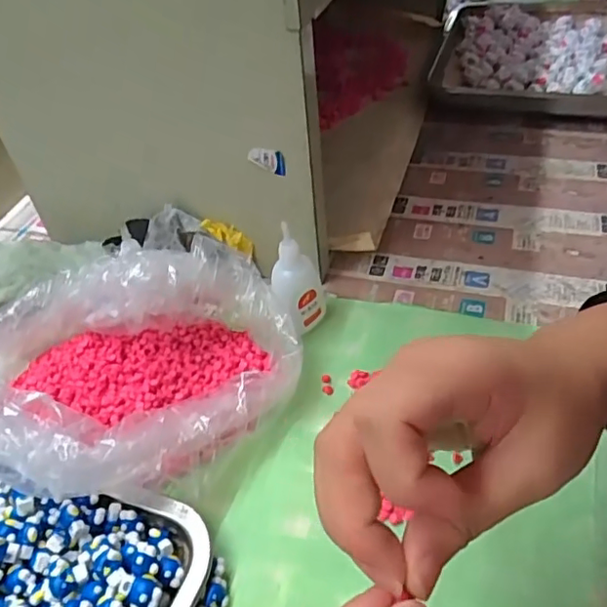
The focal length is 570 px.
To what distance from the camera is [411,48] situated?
2.509 ft

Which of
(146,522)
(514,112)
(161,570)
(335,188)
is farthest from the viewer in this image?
(514,112)

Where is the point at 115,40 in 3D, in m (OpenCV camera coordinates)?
(-0.136, -0.190, 0.411)

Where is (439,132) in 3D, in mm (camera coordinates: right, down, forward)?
(151, -190, 630)

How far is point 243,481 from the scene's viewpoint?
1.184 ft

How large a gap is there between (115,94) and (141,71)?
37mm

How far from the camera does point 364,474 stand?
178mm

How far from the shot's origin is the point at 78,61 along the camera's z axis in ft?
1.43

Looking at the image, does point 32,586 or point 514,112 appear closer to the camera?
point 32,586

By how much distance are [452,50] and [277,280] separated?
18.80 inches

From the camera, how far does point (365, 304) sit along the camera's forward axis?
0.46m

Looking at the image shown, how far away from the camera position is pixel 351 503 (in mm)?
176

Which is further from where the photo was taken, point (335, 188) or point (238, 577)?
point (335, 188)

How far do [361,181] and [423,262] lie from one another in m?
0.12

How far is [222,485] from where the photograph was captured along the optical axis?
1.164 ft

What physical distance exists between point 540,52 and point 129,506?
26.16 inches

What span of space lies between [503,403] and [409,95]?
1.935 feet

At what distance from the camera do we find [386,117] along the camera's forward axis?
65.3 centimetres

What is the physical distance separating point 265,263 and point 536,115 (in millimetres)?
333

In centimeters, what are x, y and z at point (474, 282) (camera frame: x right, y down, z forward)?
(14.2, -1.7, 47.0)

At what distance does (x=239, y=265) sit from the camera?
41.8 centimetres

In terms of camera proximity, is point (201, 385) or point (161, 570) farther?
point (201, 385)

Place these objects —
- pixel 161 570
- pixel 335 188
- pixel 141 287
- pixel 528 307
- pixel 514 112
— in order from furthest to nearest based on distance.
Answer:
pixel 514 112 > pixel 335 188 > pixel 528 307 > pixel 141 287 > pixel 161 570
